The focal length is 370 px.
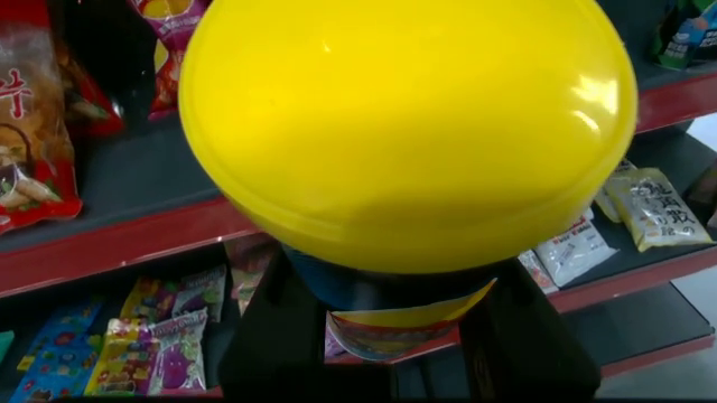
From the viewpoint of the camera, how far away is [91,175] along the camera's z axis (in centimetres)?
36.9

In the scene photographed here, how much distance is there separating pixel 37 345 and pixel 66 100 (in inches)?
20.95

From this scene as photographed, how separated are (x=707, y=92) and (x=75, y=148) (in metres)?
0.649

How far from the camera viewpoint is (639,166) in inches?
30.63

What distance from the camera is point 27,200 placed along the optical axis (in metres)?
0.315

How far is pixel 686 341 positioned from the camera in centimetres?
92.0

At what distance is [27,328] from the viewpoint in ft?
2.337

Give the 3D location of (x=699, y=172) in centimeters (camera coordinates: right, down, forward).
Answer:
(72.3, -7.6, 76.3)

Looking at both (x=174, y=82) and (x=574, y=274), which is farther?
(x=574, y=274)

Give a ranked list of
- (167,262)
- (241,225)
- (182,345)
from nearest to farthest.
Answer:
(241,225) → (182,345) → (167,262)

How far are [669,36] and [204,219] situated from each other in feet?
1.574

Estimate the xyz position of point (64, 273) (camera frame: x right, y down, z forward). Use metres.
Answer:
(-0.265, 0.059, 0.321)

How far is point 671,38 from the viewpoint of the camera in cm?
35.5

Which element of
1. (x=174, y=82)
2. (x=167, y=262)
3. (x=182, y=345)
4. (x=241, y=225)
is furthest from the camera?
(x=167, y=262)

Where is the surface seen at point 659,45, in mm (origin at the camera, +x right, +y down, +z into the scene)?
(304, -166, 363)

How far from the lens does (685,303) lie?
96.8 centimetres

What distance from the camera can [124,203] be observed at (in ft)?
1.069

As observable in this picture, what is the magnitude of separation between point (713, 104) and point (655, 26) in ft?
0.426

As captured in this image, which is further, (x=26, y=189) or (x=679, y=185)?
(x=679, y=185)

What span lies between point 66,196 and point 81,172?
62mm

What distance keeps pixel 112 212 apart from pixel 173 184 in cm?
5.6

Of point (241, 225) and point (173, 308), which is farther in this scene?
point (173, 308)

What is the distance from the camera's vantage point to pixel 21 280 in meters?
0.320
